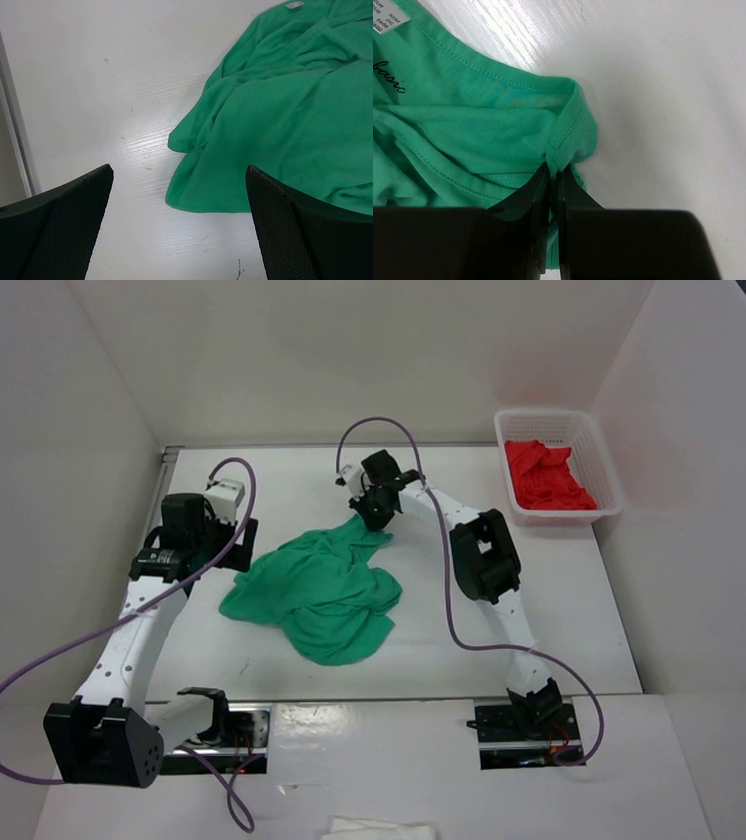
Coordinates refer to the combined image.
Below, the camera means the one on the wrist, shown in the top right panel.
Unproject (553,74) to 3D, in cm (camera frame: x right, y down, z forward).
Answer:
(-0.7, -3.7, 13.5)

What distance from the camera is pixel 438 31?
12.6cm

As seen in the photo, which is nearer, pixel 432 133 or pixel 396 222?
pixel 396 222

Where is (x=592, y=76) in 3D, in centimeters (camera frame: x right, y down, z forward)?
(1.6, -3.7, 13.6)

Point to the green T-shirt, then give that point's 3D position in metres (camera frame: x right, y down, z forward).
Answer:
(478, 122), at (-0.050, -0.009, 0.133)

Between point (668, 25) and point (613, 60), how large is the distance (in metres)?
0.036

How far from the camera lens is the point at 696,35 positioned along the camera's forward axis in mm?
131

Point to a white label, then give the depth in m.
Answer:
(385,16), 0.121 m

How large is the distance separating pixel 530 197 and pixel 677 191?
0.119 meters

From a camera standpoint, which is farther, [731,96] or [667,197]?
[667,197]

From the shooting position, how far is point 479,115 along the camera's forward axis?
0.433ft

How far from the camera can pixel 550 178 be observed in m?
0.125

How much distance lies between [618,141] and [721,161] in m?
0.075

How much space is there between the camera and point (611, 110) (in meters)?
0.142

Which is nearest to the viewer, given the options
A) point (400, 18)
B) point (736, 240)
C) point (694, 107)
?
point (400, 18)

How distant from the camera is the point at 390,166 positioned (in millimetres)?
130

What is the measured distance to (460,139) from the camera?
13.6 centimetres

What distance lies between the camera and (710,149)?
15.2 centimetres

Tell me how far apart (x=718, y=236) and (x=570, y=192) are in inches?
5.91
